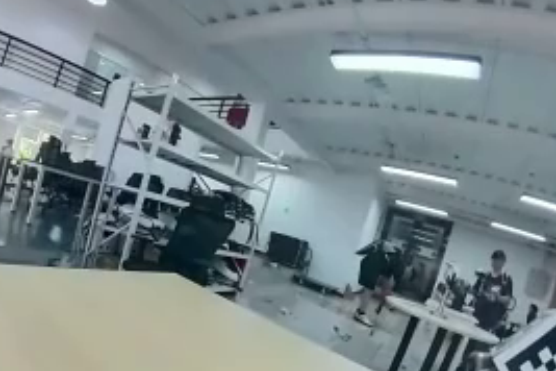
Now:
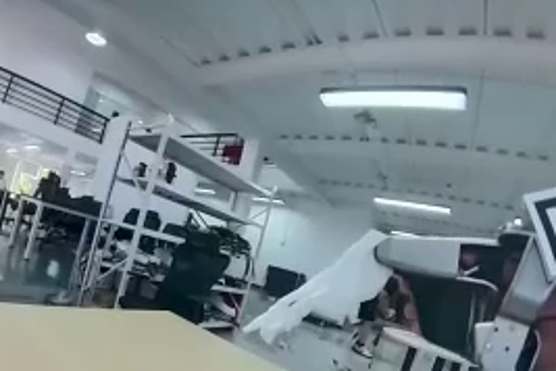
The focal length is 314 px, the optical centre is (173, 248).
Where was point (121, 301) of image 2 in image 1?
[125, 264]
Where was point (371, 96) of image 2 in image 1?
[383, 61]
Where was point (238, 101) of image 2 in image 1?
[245, 61]
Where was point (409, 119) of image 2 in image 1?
[420, 87]
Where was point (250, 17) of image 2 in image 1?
out of view
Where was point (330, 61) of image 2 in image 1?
[341, 22]
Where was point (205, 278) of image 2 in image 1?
[209, 242]
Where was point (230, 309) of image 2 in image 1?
[233, 274]
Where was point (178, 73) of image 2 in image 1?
[182, 33]
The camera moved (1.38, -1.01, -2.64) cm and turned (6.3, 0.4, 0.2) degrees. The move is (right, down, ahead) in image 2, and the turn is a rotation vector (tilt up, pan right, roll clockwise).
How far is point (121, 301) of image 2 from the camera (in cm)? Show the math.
Match in image 1: (125, 264)
Lens distortion: small
Without the rotation = (125, 264) rotated by (-6.3, -0.4, -0.2) degrees = (122, 299)
Parallax in y = 299 − 301 = -2 px, too small to triangulate
Depth by eye ≈ 227.2 cm
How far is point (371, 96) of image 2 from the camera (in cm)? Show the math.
Match in image 1: (383, 61)
Lens distortion: too large to triangulate
Depth by eye ≈ 205.6 cm
